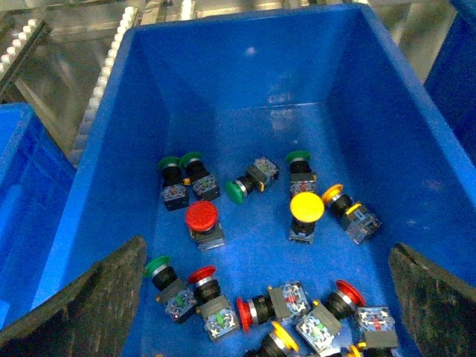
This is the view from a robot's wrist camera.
[request] Depth check: which is nearer the camera, the smooth crate at <159, 109> or the red cap at <202, 213>?
[reply] The red cap
[request] With the gripper opened to 0.96 inches, will the yellow cap at <306, 206> fit between the fingers? (yes/no)
[reply] No
[request] How far into the scene is the yellow cap at <306, 206>, counting from the camera? Use inches. Don't use digits.
[reply] Fourteen inches
